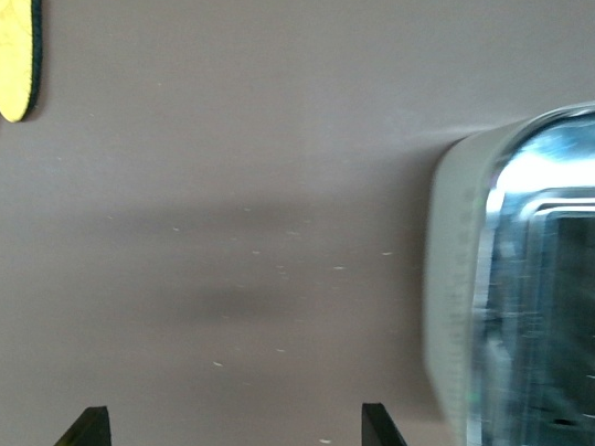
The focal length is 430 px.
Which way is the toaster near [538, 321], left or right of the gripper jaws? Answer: right
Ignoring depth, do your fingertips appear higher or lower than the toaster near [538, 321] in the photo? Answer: lower
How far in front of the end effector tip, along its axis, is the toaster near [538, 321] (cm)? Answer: 6.8 cm
